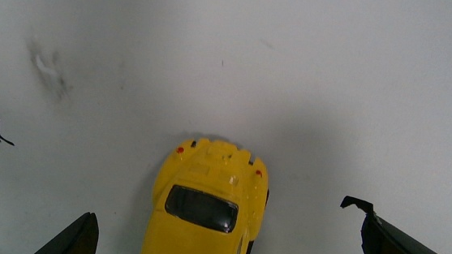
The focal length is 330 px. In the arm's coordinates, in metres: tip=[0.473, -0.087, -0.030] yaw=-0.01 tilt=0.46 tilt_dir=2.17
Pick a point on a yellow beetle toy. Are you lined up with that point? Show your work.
Yellow beetle toy: pixel (198, 251)
Spot straight below the gripper: (229, 201)
Offset right in the image ≈ -0.009 m
Offset up in the image ≈ -0.018 m
Image right, in the arm's axes = (cos(yaw), sin(yaw)) = (cos(-0.01), sin(-0.01)) = (1.000, -0.010)
Image up, in the arm's axes = (-sin(yaw), cos(yaw)) = (0.010, 1.000)
Move = offset right × image right + offset up × image up = -0.009 × (1.000, -0.010) + (-0.018) × (0.010, 1.000) = (-0.009, -0.018) m
Goal = tip + move = (0.473, -0.087) + (-0.009, -0.018) = (0.464, -0.105) m
Length of the move = √((-0.009)² + (-0.018)²) = 0.02012 m
Lined up (within 0.02 m)? 0.02012 ≥ 0.02, so no
